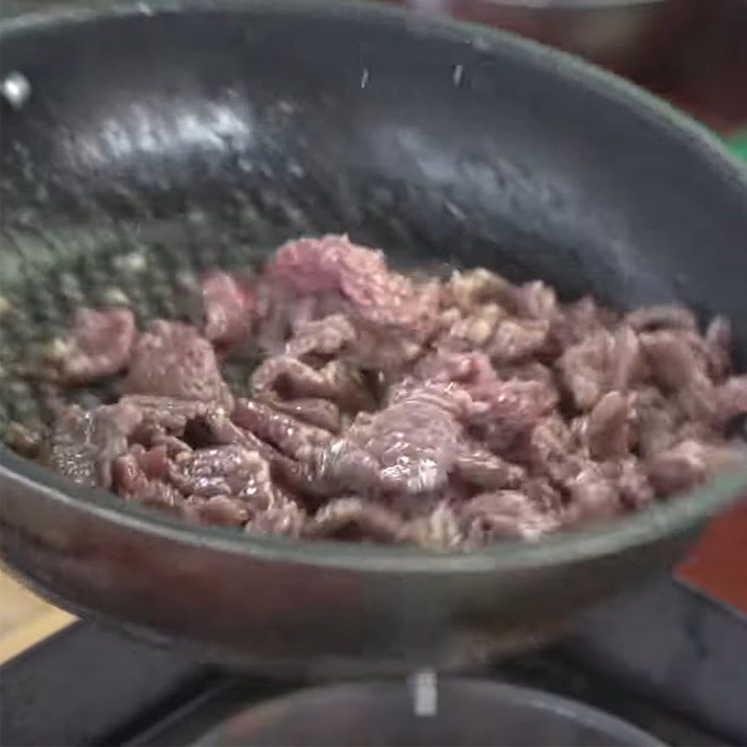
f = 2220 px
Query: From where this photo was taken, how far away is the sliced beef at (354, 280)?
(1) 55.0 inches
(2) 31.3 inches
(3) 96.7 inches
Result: (2)
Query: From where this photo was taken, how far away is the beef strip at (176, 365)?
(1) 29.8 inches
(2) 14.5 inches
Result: (1)
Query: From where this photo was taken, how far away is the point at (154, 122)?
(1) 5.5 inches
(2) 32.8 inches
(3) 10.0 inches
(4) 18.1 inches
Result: (2)
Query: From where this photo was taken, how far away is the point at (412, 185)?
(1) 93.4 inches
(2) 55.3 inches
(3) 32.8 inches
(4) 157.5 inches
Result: (3)
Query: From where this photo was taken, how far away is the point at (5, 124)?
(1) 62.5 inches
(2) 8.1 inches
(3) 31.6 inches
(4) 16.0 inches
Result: (3)
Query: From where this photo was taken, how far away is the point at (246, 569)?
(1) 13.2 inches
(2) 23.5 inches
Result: (2)
